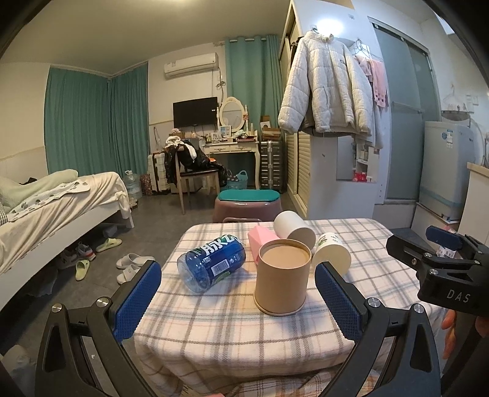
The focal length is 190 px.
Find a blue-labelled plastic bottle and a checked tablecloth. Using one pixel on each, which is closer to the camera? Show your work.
Blue-labelled plastic bottle: pixel (212, 262), depth ~ 29.2 cm
Checked tablecloth: pixel (244, 323), depth ~ 23.4 cm
Comparison: 23.4 < 29.2
Closer: checked tablecloth
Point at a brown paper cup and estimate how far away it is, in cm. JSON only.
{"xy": [281, 277], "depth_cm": 22.2}
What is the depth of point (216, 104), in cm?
254.0
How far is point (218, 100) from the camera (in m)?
2.55
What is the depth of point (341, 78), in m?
0.84
